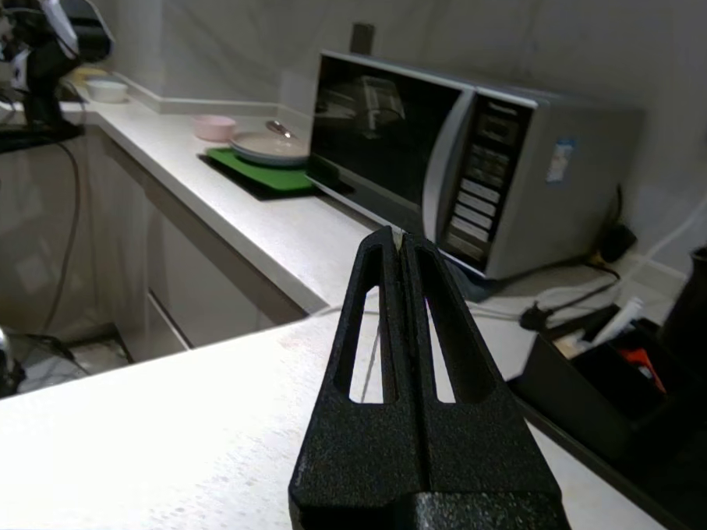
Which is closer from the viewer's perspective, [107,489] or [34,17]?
[107,489]

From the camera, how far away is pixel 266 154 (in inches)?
43.28

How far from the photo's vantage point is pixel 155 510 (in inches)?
14.56

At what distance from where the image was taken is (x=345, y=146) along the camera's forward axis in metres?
0.94

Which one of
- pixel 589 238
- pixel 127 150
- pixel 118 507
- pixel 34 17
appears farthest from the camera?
pixel 127 150

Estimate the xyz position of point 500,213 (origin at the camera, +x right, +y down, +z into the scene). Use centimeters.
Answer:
(20.3, -7.1, 70.2)

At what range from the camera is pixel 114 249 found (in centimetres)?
160.3

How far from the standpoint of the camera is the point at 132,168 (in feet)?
4.36

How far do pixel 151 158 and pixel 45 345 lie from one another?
66.2 centimetres

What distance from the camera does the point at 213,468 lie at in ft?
1.35

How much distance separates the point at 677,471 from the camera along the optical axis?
18.92 inches

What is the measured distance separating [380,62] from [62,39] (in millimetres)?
661

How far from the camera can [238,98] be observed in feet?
5.38

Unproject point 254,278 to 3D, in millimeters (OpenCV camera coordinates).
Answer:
(-169, 24, 872)

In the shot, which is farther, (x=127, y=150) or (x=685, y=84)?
(x=127, y=150)

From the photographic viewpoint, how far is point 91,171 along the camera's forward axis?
154.4cm

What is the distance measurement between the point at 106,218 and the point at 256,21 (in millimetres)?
772

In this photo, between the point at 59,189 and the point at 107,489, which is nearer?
the point at 107,489

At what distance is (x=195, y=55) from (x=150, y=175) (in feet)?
1.61

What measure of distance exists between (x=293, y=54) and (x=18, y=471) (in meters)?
1.50

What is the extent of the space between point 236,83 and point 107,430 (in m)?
1.40

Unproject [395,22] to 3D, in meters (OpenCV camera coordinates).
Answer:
(0.105, -0.600, 1.268)

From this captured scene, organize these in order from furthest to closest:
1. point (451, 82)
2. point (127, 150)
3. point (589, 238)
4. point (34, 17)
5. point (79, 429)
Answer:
point (127, 150), point (34, 17), point (589, 238), point (451, 82), point (79, 429)
